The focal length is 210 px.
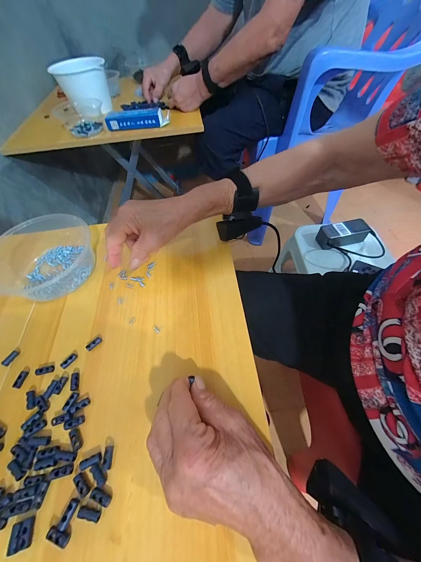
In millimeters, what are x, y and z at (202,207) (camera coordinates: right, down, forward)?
(-11, -95, 277)

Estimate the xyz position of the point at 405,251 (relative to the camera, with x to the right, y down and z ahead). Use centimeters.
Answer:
(80.5, -12.2, 88.4)

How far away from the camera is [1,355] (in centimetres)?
26.6

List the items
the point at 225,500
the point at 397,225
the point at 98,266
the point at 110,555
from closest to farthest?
the point at 225,500 < the point at 110,555 < the point at 98,266 < the point at 397,225

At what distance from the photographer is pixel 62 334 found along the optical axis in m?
0.280

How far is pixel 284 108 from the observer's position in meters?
0.612

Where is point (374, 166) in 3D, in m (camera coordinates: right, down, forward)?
(0.187, -0.130, 0.243)

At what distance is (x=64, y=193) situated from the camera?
0.842 meters

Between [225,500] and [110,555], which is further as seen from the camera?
[110,555]

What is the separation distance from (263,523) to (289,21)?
0.797 m

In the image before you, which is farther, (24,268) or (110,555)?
(24,268)

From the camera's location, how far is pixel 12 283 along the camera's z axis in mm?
324

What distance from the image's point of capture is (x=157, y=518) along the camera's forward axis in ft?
0.586

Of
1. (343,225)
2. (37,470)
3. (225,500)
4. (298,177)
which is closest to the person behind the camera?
(225,500)

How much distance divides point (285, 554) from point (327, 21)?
2.864 feet

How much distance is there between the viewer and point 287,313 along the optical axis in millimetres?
344

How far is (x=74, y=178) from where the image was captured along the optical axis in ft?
2.998

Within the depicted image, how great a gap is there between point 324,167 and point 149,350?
1.055 feet

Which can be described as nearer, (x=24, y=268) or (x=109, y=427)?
(x=109, y=427)

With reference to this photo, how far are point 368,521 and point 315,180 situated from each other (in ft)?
1.187

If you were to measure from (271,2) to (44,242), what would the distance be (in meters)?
0.639

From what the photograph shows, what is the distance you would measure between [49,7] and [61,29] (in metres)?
0.070

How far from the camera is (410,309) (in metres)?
0.203
